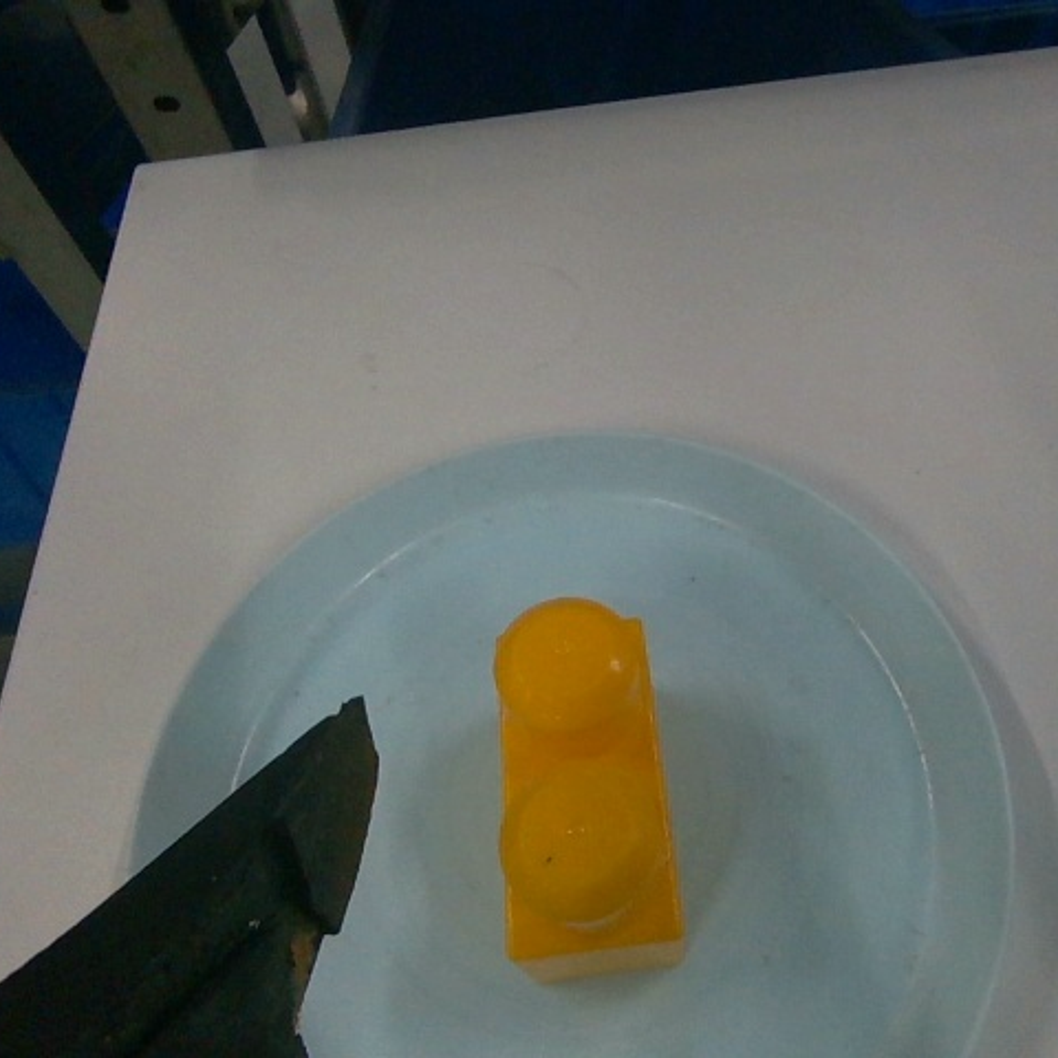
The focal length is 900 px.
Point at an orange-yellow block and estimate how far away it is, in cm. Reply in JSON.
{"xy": [585, 832], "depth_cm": 14.2}
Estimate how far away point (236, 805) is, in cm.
8.2
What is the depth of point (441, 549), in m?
0.235
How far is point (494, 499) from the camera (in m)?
0.239
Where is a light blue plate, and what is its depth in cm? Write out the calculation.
Position in the image: (836, 765)
Edge pixels: (162, 746), (999, 746)
Apparent size = 999 - 162 = 837 px
True size ≈ 18.3 cm
Distance from the camera = focal length × true size / apparent size = 900 × 18.3 / 837 = 19.7 cm
